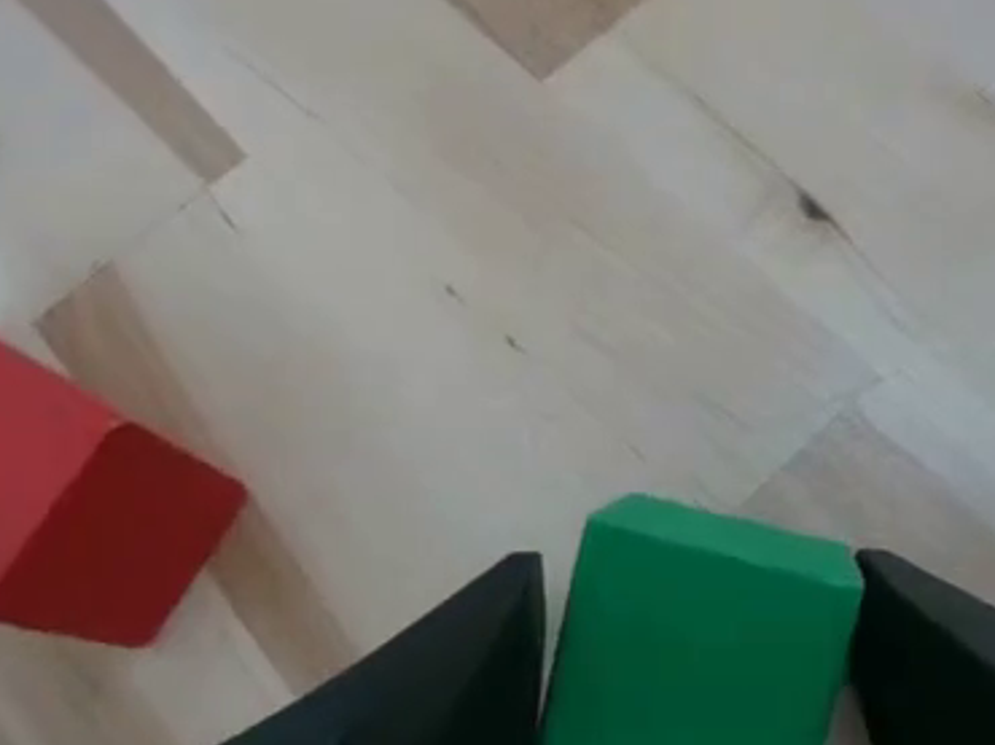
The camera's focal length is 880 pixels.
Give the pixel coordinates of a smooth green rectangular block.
[673, 708]

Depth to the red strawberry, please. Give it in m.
I'd need a view that shows the red strawberry, and this one doesn't.

